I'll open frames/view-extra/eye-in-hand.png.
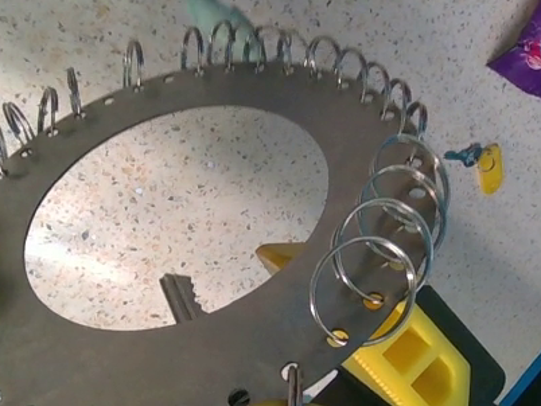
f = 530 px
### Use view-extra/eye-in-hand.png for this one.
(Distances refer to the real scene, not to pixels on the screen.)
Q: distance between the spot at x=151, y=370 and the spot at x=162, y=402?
0.010 metres

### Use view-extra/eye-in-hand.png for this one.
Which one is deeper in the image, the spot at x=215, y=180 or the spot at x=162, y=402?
the spot at x=215, y=180

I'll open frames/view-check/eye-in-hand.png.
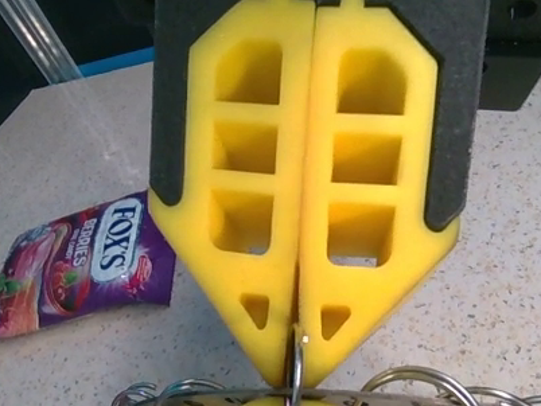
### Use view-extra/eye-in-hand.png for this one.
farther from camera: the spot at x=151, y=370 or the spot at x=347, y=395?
the spot at x=347, y=395

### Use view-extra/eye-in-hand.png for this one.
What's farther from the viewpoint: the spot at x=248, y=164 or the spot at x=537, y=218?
the spot at x=537, y=218

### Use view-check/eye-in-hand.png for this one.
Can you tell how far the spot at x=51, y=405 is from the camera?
0.347 metres

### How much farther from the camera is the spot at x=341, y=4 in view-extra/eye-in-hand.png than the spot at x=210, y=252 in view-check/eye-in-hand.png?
0.203 metres

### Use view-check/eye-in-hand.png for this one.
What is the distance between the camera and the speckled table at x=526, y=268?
0.299 metres

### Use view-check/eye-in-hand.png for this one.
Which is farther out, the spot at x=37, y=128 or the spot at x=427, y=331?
the spot at x=37, y=128

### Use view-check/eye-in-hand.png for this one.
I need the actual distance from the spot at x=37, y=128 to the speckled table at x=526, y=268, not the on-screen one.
0.629 metres

